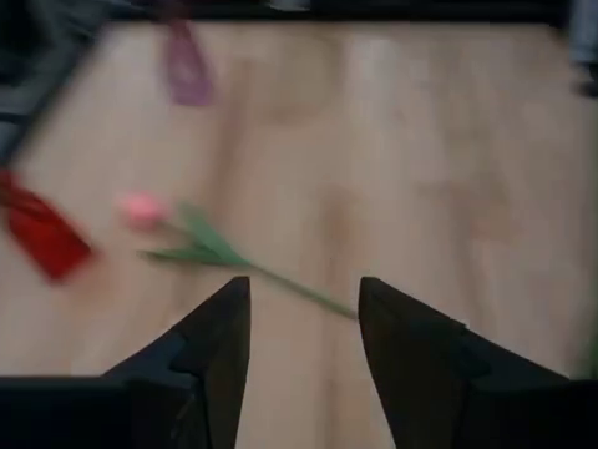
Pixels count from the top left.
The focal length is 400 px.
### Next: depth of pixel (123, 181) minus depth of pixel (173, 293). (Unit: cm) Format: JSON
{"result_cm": 8.6}

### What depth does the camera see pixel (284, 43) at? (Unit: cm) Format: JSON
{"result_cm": 63.1}

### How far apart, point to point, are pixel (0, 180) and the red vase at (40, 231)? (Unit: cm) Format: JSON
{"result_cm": 5.5}

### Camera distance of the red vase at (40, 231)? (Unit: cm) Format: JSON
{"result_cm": 34.5}

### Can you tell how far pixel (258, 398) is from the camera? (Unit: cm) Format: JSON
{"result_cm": 31.4}

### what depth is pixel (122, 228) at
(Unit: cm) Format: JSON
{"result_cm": 41.4}

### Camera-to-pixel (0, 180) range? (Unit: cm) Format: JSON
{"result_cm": 31.3}

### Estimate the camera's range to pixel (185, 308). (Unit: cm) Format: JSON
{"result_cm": 36.0}

